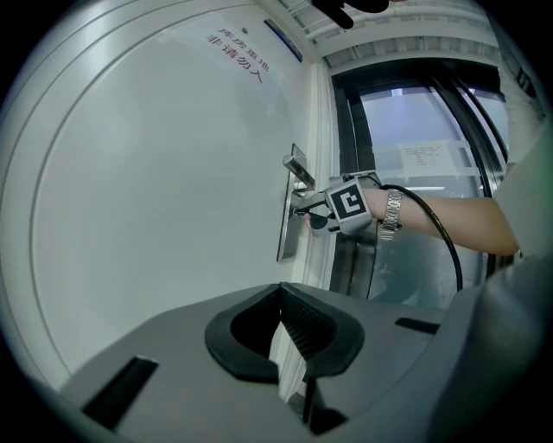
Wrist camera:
Q: Is pixel x=303, y=247 set back farther from the camera than pixel x=163, y=242?
(a) No (b) Yes
A: (b)
Q: what depth is pixel x=235, y=169 at
(a) 139 mm (b) 89 mm (c) 57 mm (d) 216 mm
A: (d)
Q: Between pixel x=310, y=195 and pixel x=235, y=169, what's the distance?
(a) 355 mm (b) 239 mm
A: (b)
Q: From where this photo was taken, how far away is pixel x=310, y=195?
(a) 233 mm (b) 1011 mm (c) 620 mm (d) 380 mm
A: (d)
Q: I'd like the distance from the camera to pixel x=211, y=229.
(a) 368 mm (b) 188 mm
A: (b)
Q: Give me the depth of pixel x=253, y=120.
(a) 238 mm (b) 474 mm
A: (a)
Q: Please report the distance between the lens and pixel x=192, y=119.
(a) 99 mm (b) 148 mm
A: (b)
